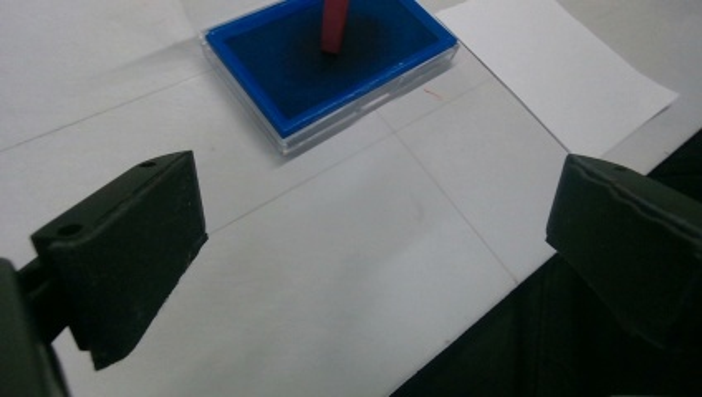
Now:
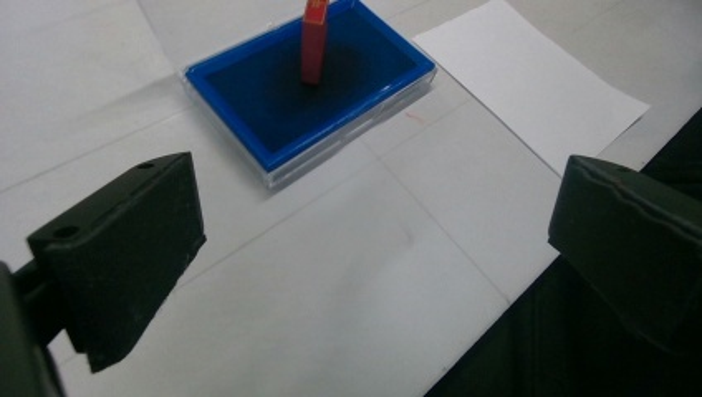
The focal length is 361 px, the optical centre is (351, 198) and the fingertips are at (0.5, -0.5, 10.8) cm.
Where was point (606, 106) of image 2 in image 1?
[633, 93]
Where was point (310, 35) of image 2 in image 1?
[333, 2]
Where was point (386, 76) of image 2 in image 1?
[407, 50]
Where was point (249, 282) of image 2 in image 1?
[259, 244]
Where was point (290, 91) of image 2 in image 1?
[309, 59]
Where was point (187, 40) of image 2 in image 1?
[210, 4]
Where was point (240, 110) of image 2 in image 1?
[258, 75]
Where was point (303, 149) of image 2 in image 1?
[319, 118]
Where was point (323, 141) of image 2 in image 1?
[339, 111]
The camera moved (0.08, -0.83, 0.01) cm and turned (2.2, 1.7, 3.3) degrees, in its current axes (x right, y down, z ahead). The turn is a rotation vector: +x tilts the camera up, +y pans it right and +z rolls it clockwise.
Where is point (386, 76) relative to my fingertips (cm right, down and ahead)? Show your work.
In image 1: (407, 50)
Lens distortion: small, but the point shifts too little to triangulate reliably
Depth by eye ≈ 22.5 cm
Right of the camera = (x − centre x) × depth / focal length = (386 − 351) × 22.5 / 361 = 2.2 cm
Down from the camera = (y − centre y) × depth / focal length = (76 − 198) × 22.5 / 361 = -7.6 cm
From the fingertips = (right, down, depth) − fingertips = (2.2, -7.6, 22.5) − (0.5, -0.5, 10.8) = (1.7, -7.1, 11.7) cm
Would the fingertips close on that exact spot? no
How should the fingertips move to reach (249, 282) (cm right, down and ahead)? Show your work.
In image 1: (259, 244)
Lens distortion: small
With the camera's turn undone = (259, 244) rotated by (-2.2, -1.7, -3.3) degrees = (250, 264)
Parallax in y = 264 − 282 = -18 px
Pixels from centre = 264 − 198 = 66 px
Depth = (focal length × move down − pixels from centre × move ahead) / parallax = (361 × (-0.83) − 66 × 0.01) / (-18) = (-299.63 − 0.66) / (-18) = -300.29 / (-18) = 16.7 cm
Right of the camera = (x − centre x) × depth / focal length = (249 − 351) × 16.7 / 361 = -4.7 cm
Down from the camera = (y − centre y) × depth / focal length = (282 − 198) × 16.7 / 361 = 3.9 cm
From the fingertips = (right, down, depth) − fingertips = (-4.7, 3.9, 16.7) − (0.5, -0.5, 10.8) = (-5.2, 4.4, 5.9) cm
Would the fingertips close on that exact spot? no
